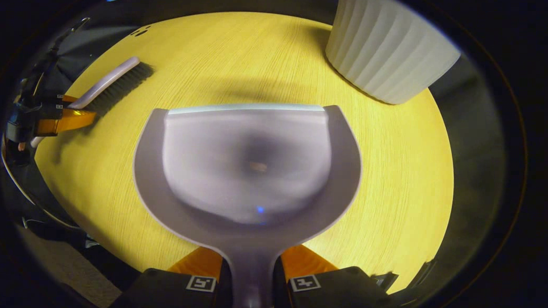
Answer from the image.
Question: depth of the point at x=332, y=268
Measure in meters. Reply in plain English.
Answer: It's 0.079 meters away.

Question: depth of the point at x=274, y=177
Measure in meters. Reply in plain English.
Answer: It's 0.168 meters away.

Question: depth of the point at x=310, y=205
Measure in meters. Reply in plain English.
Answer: It's 0.158 meters away.

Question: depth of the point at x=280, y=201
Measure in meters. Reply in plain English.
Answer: It's 0.160 meters away.

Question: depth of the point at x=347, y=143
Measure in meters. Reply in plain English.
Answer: It's 0.164 meters away.

